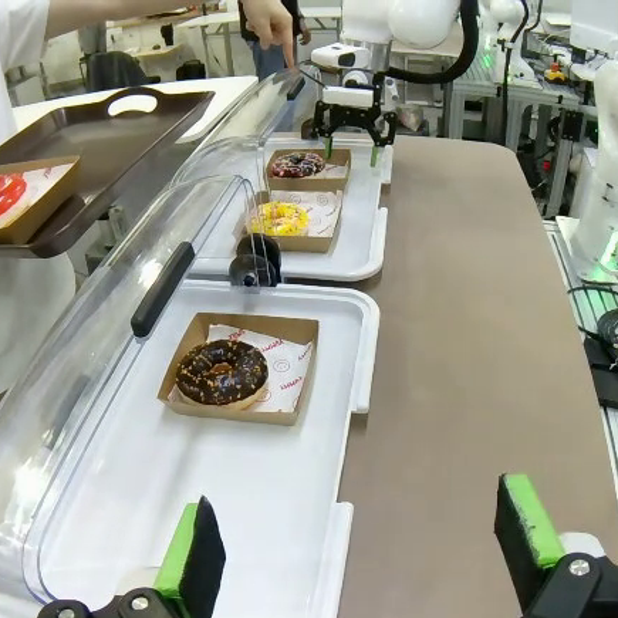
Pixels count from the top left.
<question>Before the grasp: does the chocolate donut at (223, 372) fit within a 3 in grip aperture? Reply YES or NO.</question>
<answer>NO</answer>
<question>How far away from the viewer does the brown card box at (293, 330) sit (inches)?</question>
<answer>About 22.1 in.</answer>
